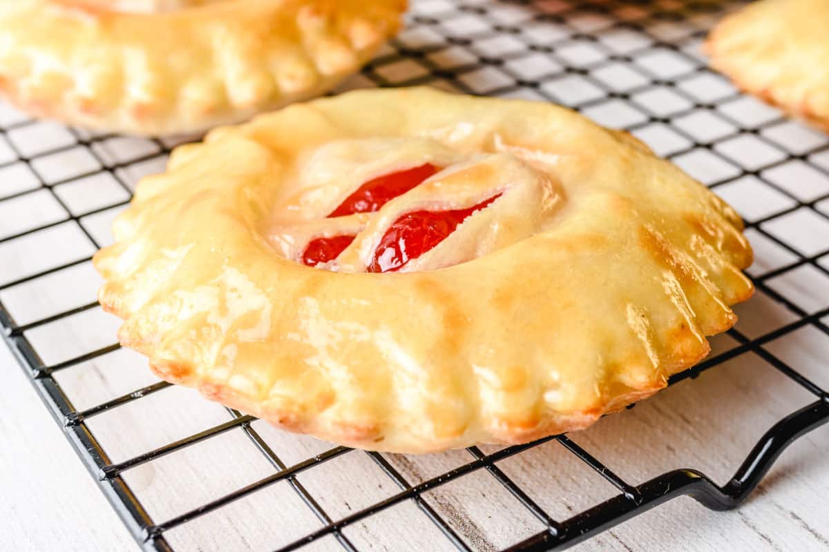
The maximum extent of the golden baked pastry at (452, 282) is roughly 11 cm.
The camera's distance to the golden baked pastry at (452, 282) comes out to 25 cm.
